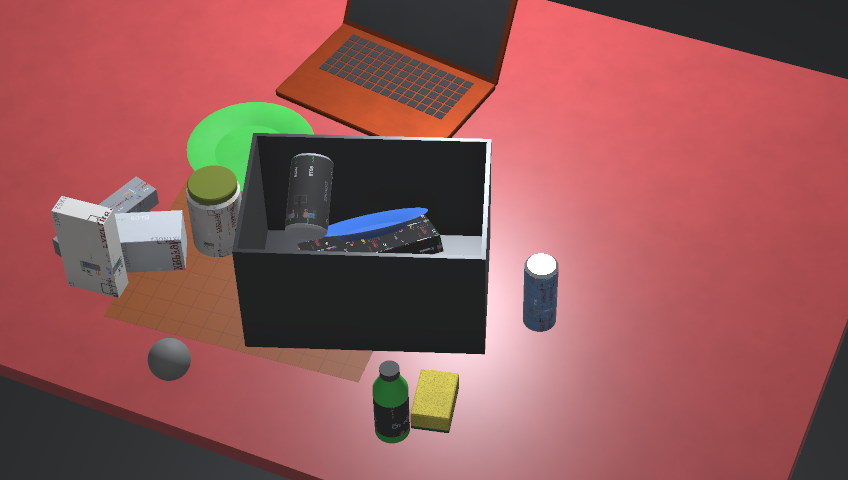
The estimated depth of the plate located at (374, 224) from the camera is 9.7 ft.
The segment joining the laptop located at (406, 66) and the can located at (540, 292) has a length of 2.2 ft.
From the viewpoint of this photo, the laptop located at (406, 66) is 11.0 ft away.
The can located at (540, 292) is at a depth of 9.4 ft.
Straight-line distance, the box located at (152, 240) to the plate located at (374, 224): 1.2 ft.
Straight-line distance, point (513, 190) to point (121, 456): 3.7 ft.
